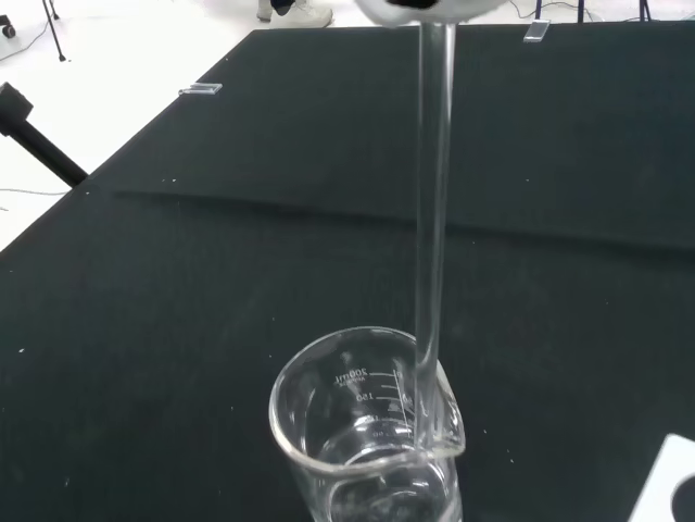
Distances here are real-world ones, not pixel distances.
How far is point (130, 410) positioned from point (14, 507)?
0.07 meters

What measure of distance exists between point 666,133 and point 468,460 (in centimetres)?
31.4

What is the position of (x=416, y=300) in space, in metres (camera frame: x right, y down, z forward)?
(0.041, 0.024, 0.408)

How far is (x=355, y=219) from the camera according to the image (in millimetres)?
490

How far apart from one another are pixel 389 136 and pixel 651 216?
0.23 metres

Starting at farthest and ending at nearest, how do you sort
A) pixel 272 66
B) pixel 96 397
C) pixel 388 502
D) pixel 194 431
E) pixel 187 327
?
pixel 272 66 > pixel 187 327 > pixel 96 397 > pixel 194 431 > pixel 388 502

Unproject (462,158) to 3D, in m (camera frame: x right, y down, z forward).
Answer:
(0.088, -0.082, 0.524)

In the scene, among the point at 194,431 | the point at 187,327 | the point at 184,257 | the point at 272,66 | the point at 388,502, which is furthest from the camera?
the point at 272,66

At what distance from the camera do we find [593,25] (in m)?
0.65

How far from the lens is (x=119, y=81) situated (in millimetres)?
2636

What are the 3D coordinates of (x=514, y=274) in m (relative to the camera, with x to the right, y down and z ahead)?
(0.102, 0.008, 0.417)

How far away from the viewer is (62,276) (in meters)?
0.50

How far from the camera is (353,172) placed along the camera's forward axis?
0.54 meters

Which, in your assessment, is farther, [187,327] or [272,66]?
[272,66]

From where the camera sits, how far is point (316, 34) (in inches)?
30.25

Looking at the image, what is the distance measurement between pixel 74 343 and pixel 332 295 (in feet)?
0.57

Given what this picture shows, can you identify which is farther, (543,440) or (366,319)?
(366,319)

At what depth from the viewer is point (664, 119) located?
0.51 meters

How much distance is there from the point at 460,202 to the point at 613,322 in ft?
0.48

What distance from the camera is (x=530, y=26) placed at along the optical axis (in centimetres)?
67.7

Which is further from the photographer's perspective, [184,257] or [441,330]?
[184,257]

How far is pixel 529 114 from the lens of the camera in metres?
0.55

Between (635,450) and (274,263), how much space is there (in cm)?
25.8
